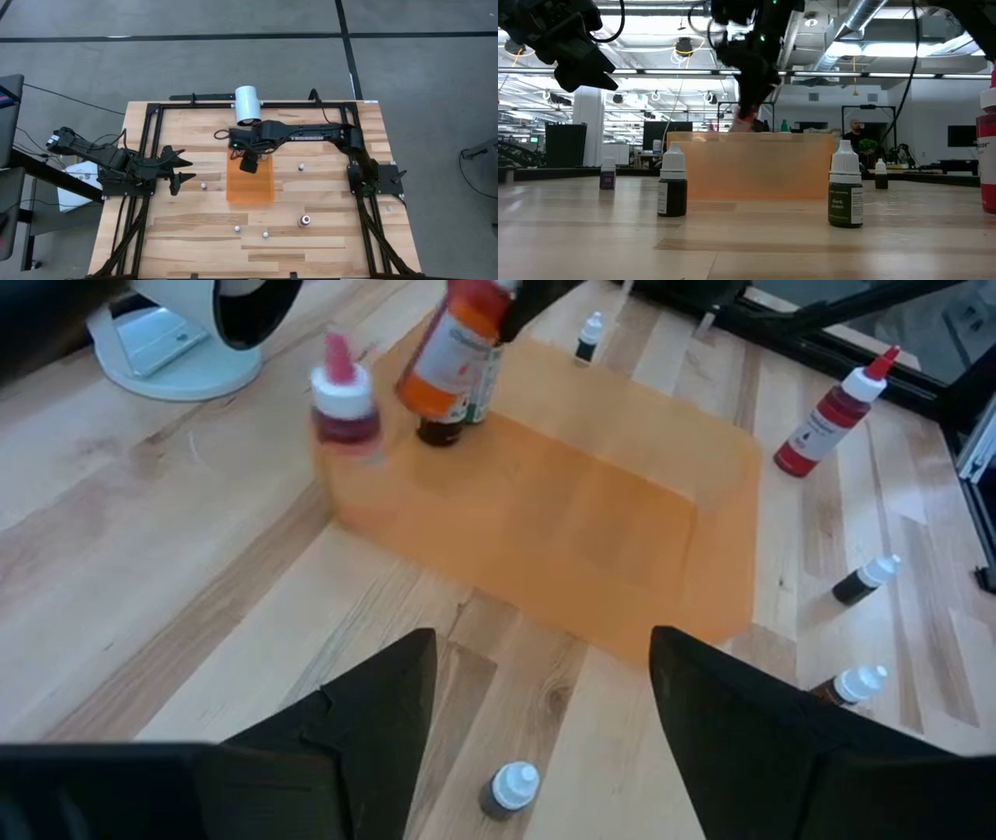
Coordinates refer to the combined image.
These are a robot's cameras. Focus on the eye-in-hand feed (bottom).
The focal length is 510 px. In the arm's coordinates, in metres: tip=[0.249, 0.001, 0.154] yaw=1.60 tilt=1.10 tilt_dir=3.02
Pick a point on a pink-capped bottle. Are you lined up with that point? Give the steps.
Pink-capped bottle: at (344, 407)
Going straight down, the gripper lands at: (429, 835)
Offset right in the image ≈ -0.073 m
Offset up in the image ≈ 0.165 m
Image right, in the arm's axes = (cos(yaw), sin(yaw)) = (cos(1.60), sin(1.60)) = (-0.029, 1.000)
Image up, in the arm's axes = (-sin(yaw), cos(yaw)) = (-1.000, -0.029)
Move = offset right · image right + offset up · image up = -0.073 · (-0.029, 1.000) + 0.165 · (-1.000, -0.029) = (-0.163, -0.078) m
Goal = tip + move = (0.249, 0.001) + (-0.163, -0.078) = (0.086, -0.077) m
Length of the move = √((-0.163)² + (-0.078)²) = 0.181 m
Lined up (within 0.02 m)? 0.181 ≥ 0.02, so no
